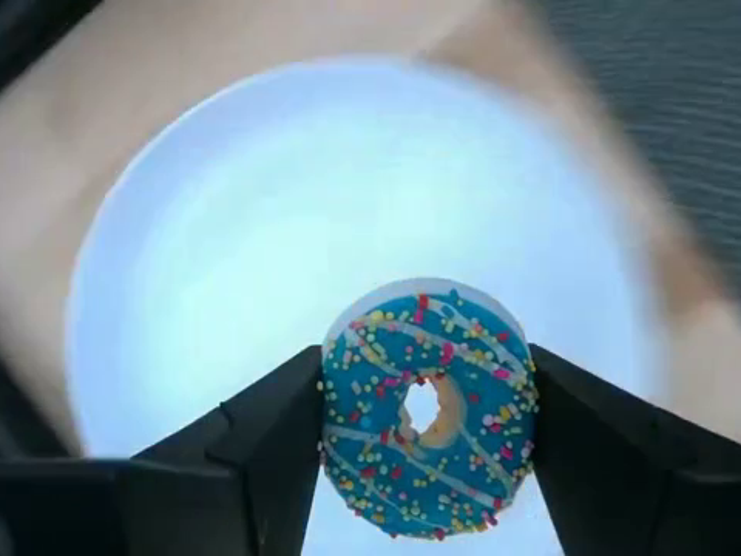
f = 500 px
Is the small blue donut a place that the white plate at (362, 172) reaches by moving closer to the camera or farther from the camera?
closer
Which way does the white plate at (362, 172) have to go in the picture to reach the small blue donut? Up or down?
down
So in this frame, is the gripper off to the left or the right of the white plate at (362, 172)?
right
